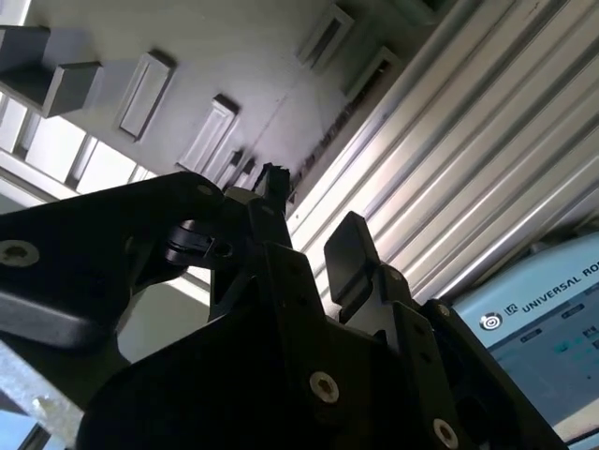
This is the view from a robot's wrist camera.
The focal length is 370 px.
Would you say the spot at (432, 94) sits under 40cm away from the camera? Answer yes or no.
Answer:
Yes
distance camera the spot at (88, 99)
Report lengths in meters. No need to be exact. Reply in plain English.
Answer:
Measured from the camera, the spot at (88, 99) is 0.25m away.
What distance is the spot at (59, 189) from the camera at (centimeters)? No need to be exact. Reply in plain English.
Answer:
The estimated depth of the spot at (59, 189) from the camera is 28cm.
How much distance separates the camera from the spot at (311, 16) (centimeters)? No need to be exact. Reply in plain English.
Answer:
Looking through the camera, the spot at (311, 16) is about 22cm away.
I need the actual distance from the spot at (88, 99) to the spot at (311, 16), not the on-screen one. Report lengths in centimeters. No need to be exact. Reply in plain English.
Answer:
Taking depth into account, the spot at (88, 99) and the spot at (311, 16) are 16cm apart.
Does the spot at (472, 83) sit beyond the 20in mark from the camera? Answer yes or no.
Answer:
No
